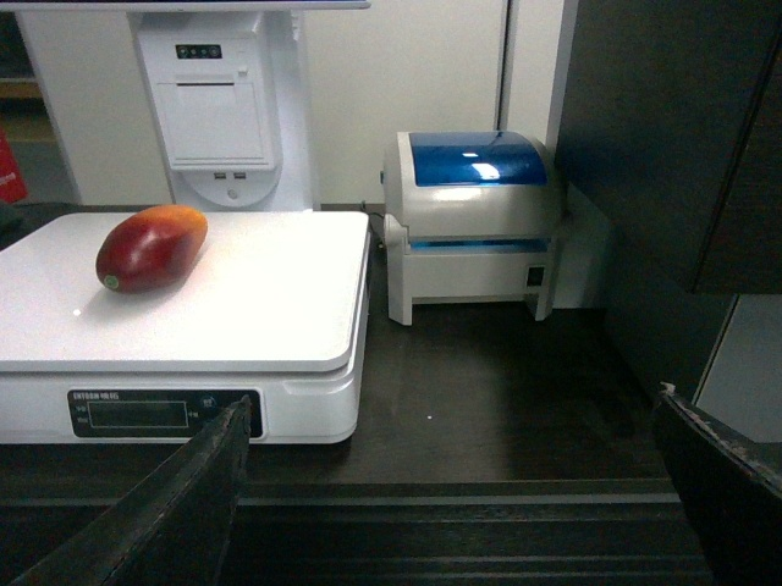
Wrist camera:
Query: How far do I shift left or right to line up with the scale at pixel (139, 354) in mm? Tell me briefly.
Result: It comes to 185 mm left.
Query: Robot, how far are your fingertips from the mango at pixel (148, 253) in mm? Tell me briefly.
Result: approx 340 mm
Query: Report the distance the scale at pixel (139, 354) lies ahead of the fingertips along the gripper's heading. (in mm) Tell me briefly.
Result: Around 186 mm to go.
